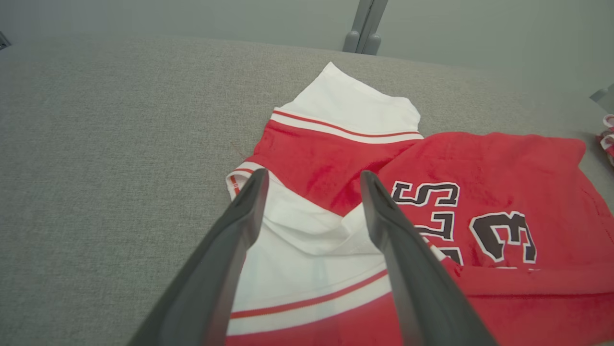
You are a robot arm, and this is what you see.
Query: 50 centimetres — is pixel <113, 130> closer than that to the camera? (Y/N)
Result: Y
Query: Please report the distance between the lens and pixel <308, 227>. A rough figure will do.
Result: 17 centimetres
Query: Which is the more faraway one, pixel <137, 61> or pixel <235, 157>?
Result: pixel <137, 61>
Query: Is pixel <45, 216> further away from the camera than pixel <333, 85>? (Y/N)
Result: N
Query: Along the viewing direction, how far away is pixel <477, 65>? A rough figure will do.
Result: 78 centimetres
